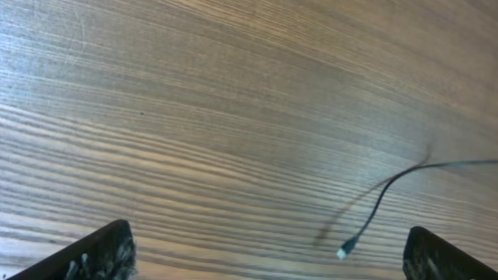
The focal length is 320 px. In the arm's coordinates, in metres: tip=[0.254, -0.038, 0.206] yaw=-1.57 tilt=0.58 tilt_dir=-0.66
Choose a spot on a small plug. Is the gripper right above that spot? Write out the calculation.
Small plug: at (349, 244)
Going straight down, the gripper lands at: (182, 159)
Gap right in the image ≈ 0.191 m
Gap up in the image ≈ -0.107 m
Image right, in the arm's axes = (cos(yaw), sin(yaw)) = (cos(-1.57), sin(-1.57)) = (0.001, -1.000)
Image up, in the arm's axes = (-sin(yaw), cos(yaw)) = (1.000, 0.001)
Move = gap right × image right + gap up × image up = 0.191 × (0.001, -1.000) + (-0.107) × (1.000, 0.001) = (-0.107, -0.191) m
New position = tip + move = (0.254, -0.038) + (-0.107, -0.191) = (0.147, -0.229) m
Length of the move = √((-0.107)² + (-0.191)²) = 0.219 m
Lined up (within 0.02 m)? 0.219 ≥ 0.02, so no
